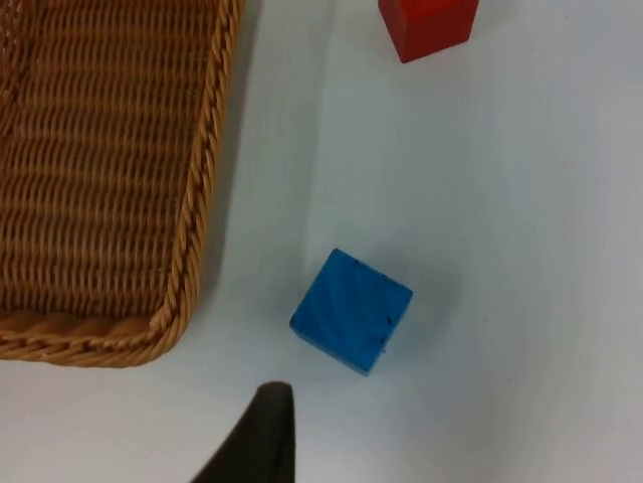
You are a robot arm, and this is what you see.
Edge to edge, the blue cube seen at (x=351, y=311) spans 2 inches.
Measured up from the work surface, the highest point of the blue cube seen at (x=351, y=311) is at 2 inches.
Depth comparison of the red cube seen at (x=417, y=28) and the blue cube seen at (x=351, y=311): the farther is the red cube.
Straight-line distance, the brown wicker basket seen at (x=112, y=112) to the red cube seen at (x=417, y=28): 8 inches.
